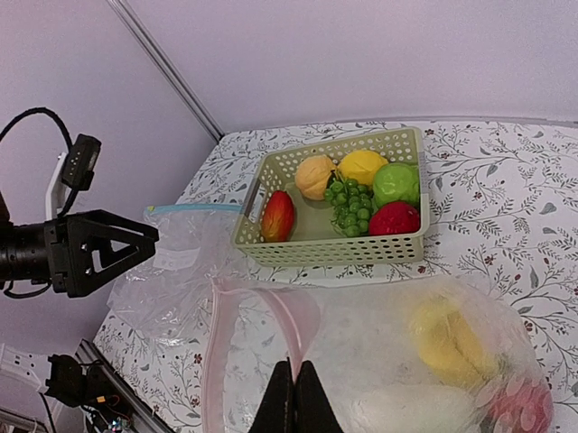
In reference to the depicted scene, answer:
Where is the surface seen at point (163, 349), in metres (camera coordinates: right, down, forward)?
(-0.240, 0.253, 0.507)

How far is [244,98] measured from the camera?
0.78 m

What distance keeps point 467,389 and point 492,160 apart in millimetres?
371

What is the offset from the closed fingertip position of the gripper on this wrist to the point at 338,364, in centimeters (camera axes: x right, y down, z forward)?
(5.8, 13.6, 25.9)

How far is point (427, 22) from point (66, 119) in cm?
78.7

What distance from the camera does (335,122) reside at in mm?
709

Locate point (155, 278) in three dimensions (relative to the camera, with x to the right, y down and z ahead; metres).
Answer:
(-0.252, 0.118, 0.530)

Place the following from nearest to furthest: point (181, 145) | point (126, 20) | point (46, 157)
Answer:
point (46, 157), point (126, 20), point (181, 145)

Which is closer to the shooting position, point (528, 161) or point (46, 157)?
point (528, 161)

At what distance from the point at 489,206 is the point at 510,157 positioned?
11.5 cm

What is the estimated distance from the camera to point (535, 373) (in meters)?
0.22

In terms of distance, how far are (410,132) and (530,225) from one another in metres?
0.24

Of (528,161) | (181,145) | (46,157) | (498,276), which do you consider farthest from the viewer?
(181,145)

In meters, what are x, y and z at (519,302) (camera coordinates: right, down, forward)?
(0.286, 0.109, 0.300)

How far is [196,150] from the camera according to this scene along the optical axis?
0.91 m

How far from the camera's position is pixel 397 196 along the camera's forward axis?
41.7 centimetres

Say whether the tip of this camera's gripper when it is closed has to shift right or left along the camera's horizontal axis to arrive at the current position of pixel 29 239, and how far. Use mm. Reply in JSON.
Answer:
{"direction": "left", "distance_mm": 245}

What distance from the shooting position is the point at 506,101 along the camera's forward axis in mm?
463

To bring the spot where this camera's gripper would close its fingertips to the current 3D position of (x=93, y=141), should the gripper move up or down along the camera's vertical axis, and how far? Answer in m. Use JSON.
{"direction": "up", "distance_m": 0.123}

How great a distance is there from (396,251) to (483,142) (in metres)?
0.29

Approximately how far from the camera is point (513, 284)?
317 mm

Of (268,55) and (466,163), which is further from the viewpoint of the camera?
(268,55)

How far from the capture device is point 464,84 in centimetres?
48.3

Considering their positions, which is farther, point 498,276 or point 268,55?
point 268,55

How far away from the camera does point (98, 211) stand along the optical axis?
297 mm

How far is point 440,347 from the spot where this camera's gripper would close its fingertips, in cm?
26.0

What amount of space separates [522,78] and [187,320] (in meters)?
0.74
